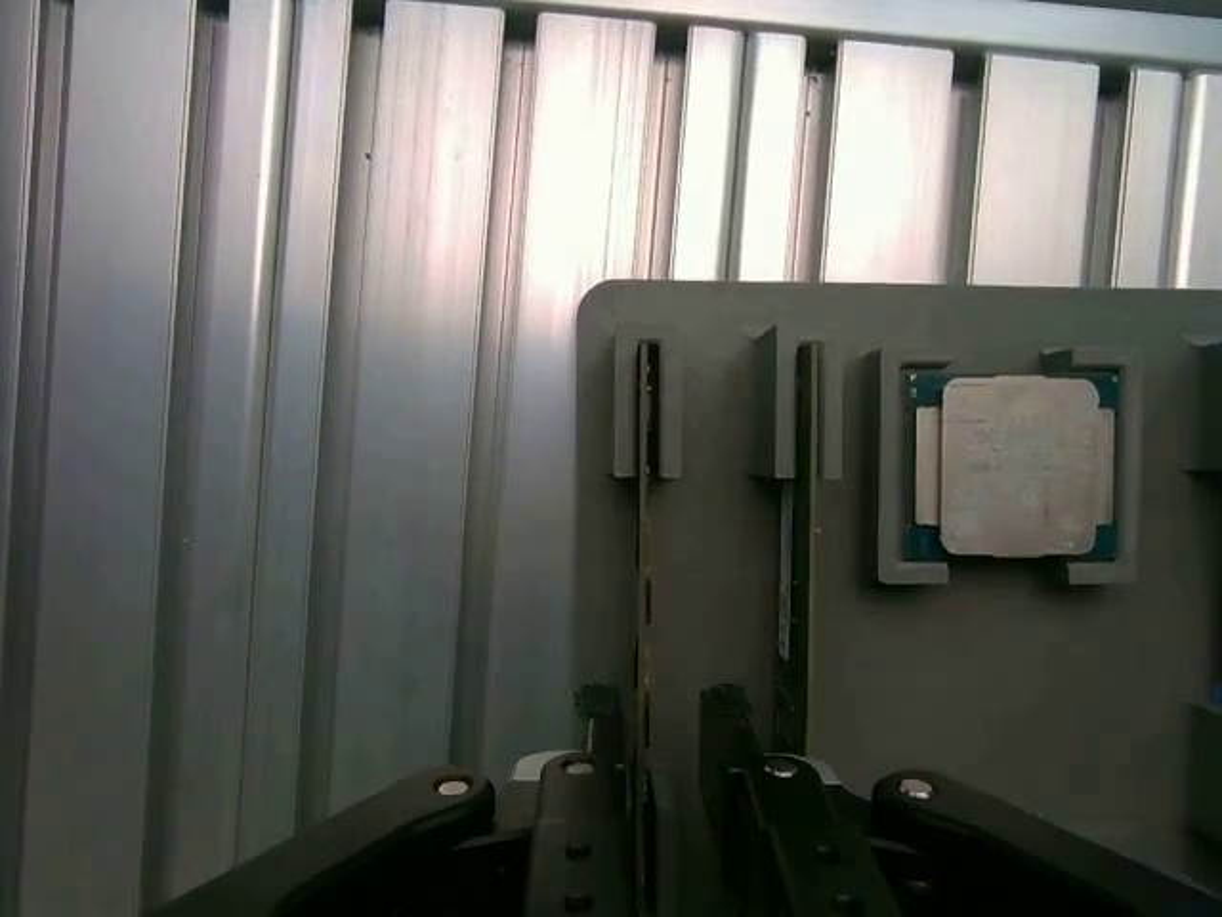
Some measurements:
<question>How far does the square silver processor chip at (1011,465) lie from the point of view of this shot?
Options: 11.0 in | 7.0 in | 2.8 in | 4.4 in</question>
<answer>7.0 in</answer>
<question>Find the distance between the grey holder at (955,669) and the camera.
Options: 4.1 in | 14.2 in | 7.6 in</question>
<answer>7.6 in</answer>
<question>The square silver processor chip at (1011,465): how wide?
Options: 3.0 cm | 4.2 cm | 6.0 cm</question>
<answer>4.2 cm</answer>
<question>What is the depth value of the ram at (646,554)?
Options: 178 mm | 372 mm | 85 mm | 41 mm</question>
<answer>178 mm</answer>
